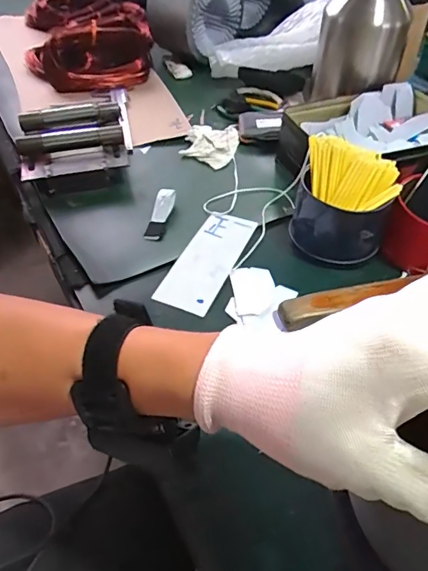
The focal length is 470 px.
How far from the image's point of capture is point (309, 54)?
82.7 cm

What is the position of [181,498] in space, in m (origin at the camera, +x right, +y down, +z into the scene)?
(-0.024, 0.157, 0.345)

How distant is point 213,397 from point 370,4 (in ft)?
2.106

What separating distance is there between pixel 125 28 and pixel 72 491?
2.575 ft

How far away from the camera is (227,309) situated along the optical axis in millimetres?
468

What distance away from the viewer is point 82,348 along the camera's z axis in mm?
262

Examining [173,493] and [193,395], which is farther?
[173,493]

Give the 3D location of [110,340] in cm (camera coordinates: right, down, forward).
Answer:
(-5.8, 3.1, 26.0)

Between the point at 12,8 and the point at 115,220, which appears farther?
the point at 12,8

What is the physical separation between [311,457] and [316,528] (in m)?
0.161

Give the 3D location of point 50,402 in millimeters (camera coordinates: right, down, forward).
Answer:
(-96, 69, 273)

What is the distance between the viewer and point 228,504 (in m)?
0.342

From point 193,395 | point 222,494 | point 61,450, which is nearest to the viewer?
point 193,395

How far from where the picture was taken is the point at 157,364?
9.51 inches

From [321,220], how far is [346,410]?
0.337 meters

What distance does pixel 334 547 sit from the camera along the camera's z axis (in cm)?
31.7

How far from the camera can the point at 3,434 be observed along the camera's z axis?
3.958 ft

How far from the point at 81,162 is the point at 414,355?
1.765 ft

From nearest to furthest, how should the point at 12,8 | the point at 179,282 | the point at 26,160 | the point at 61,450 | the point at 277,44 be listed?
the point at 179,282 → the point at 26,160 → the point at 277,44 → the point at 61,450 → the point at 12,8

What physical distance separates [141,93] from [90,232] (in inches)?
14.67

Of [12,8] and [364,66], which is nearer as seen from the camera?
[364,66]

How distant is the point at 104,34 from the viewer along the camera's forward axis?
0.848 metres

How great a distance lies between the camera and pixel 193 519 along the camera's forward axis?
336 millimetres
